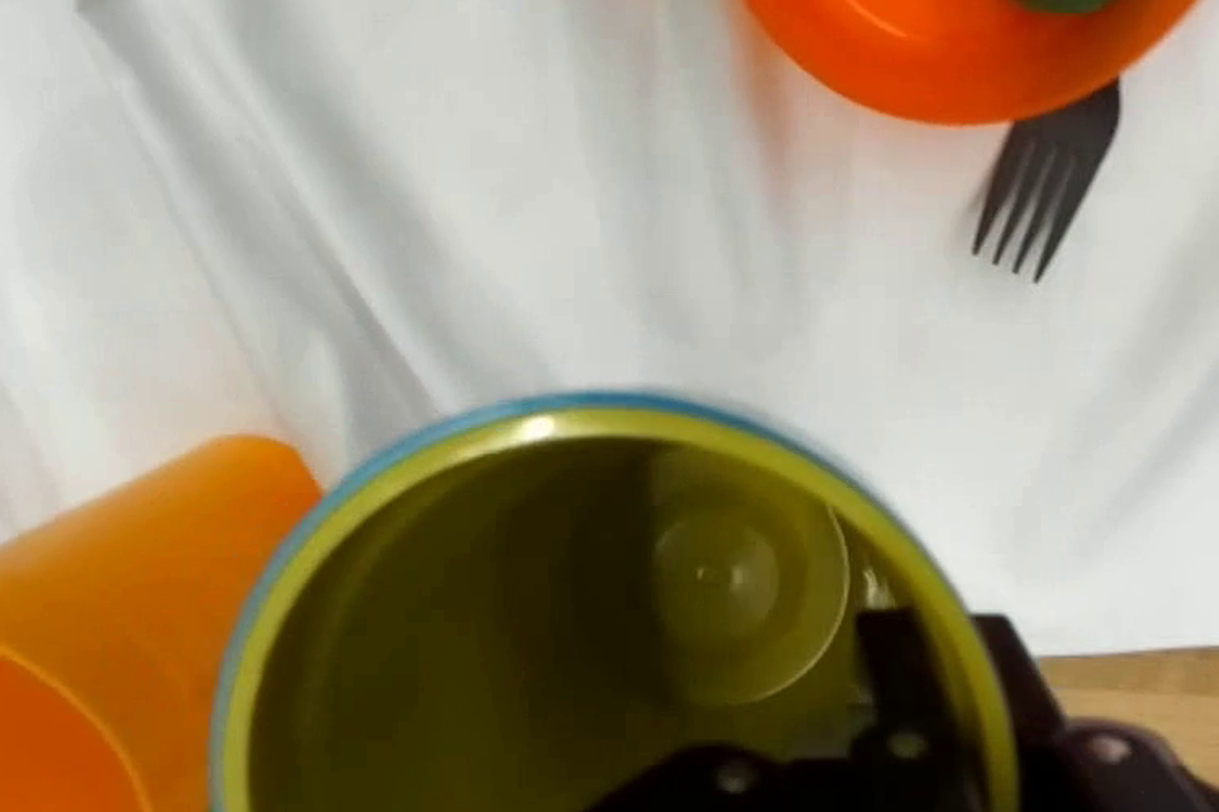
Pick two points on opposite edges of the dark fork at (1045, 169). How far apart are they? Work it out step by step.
True size ≈ 2.6 cm
Edges: (1001, 147), (1088, 191)
Size in pixels = √((1088 - 1001)² + (191 - 147)²) = 97 px
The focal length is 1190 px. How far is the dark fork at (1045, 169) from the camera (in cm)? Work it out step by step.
Distance from the camera = focal length · true size / size in pixels = 1190 · 2.6 / 97 = 31.9 cm
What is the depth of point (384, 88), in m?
0.32
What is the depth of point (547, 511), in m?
0.22
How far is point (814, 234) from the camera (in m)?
0.33
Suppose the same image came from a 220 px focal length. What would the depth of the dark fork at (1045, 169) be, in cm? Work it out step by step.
Distance from the camera = focal length · true size / size in pixels = 220 · 2.6 / 97 = 5.9 cm
